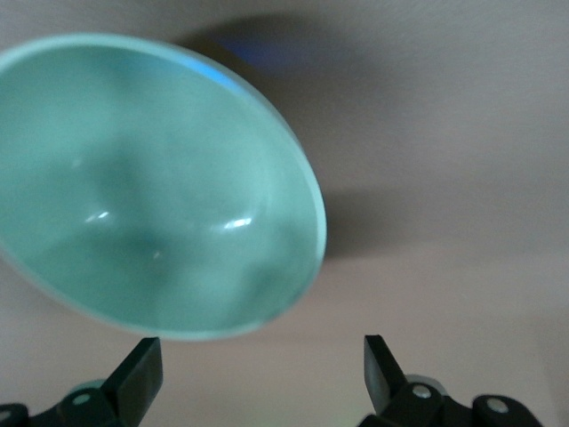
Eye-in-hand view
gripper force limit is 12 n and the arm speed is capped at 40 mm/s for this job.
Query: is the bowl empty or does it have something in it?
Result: the bowl looks empty.
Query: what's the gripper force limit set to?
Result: 12 n
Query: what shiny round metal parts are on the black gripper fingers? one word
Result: screws
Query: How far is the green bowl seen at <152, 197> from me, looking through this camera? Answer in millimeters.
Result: 182 millimeters.
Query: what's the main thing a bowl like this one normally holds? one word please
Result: food
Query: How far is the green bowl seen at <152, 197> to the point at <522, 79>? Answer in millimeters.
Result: 180 millimeters.
